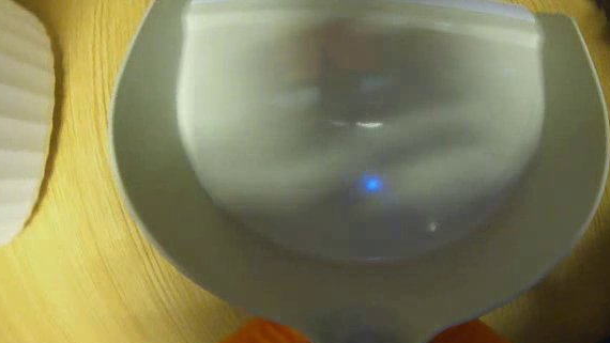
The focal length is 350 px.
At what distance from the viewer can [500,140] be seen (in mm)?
144

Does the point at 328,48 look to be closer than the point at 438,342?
No

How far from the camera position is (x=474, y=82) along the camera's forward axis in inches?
5.76

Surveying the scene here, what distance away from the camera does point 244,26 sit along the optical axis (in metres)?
0.15

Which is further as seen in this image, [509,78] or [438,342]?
[509,78]

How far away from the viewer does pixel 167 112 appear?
0.505ft

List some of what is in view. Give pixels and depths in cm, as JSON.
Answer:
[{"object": "dustpan", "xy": [361, 125], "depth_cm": 15.9}]

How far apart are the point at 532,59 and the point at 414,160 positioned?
0.294 feet

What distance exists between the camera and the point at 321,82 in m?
0.16

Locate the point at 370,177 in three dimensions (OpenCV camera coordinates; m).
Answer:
(0.030, 0.004, 0.155)

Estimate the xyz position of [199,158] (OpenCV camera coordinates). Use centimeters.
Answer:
(-5.1, -0.6, 16.0)

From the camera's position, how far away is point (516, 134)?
14.3cm

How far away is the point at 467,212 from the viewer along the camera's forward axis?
14.4cm

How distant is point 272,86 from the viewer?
0.16m

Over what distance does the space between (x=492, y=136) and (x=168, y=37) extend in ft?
0.56

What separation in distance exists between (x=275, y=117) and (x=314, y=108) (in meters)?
0.02

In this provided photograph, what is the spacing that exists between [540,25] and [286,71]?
0.456 ft
